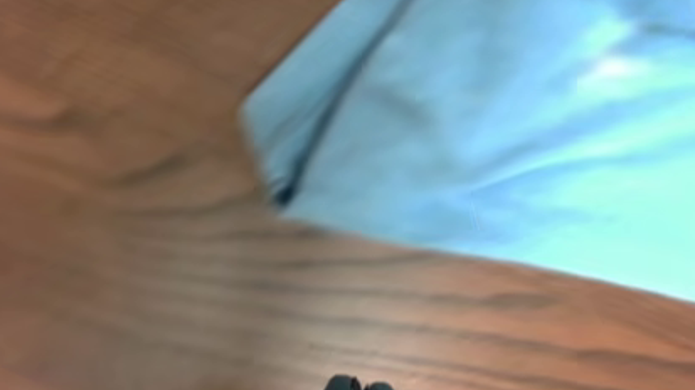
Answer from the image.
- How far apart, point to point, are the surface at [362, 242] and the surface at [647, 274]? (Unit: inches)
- I get 4.0 inches.
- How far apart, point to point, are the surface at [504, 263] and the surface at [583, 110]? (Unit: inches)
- I get 2.3 inches.
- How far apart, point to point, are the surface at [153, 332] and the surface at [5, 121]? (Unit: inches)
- I get 3.6 inches.
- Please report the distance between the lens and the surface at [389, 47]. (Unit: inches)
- I'd estimate 6.7 inches.
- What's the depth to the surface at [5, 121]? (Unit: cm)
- That's 19.0 centimeters.
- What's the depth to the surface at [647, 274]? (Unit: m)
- Close to 0.191 meters.
